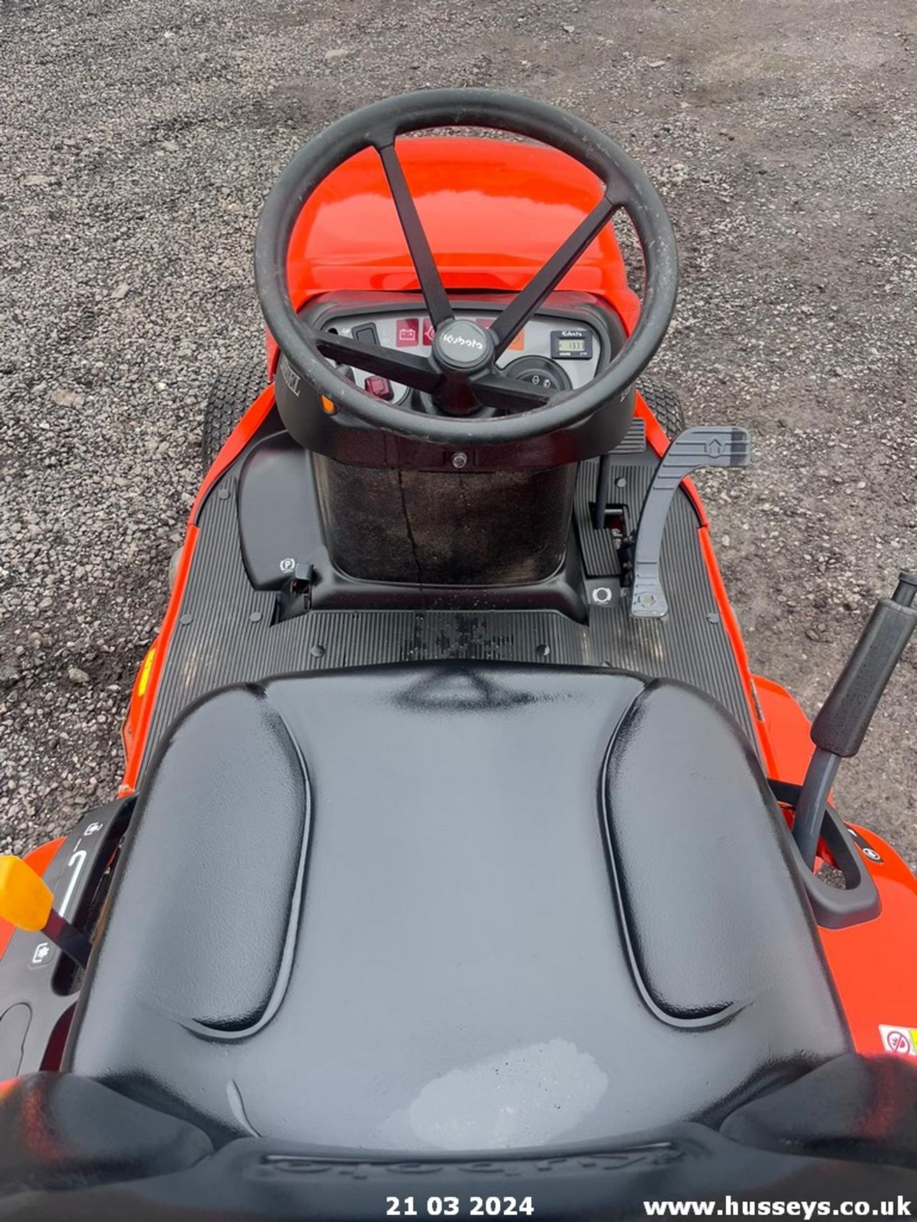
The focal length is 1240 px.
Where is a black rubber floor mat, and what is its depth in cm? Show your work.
Pixel: (369, 639)
Edges: (174, 634), (717, 610)
Span in the image = sqrt((717 - 174)**2 + (634 - 610)**2) = 544 px
Actual span ~ 53.7 cm
Distance = focal length * actual span / span in the image = 1240 * 53.7 / 544 = 122.4 cm
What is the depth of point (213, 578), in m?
1.284
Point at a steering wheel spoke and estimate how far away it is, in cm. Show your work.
Pixel: (414, 238)
Edges: (385, 146), (444, 321)
Span in the image = sqrt((444 - 385)**2 + (321 - 146)**2) = 185 px
Actual span ~ 15.0 cm
Distance = focal length * actual span / span in the image = 1240 * 15.0 / 185 = 100.5 cm
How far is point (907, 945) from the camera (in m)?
0.935
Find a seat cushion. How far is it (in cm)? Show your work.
Pixel: (454, 914)
Edges: (111, 920), (809, 914)
Span in the image = sqrt((809 - 111)**2 + (920 - 914)**2) = 698 px
Actual span ~ 46.1 cm
Distance = focal length * actual span / span in the image = 1240 * 46.1 / 698 = 81.9 cm
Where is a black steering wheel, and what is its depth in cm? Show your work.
Pixel: (453, 335)
Edges: (255, 269), (676, 284)
Span in the image = sqrt((676 - 255)**2 + (284 - 269)**2) = 421 px
Actual span ~ 33.9 cm
Distance = focal length * actual span / span in the image = 1240 * 33.9 / 421 = 99.8 cm
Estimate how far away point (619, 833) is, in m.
0.863
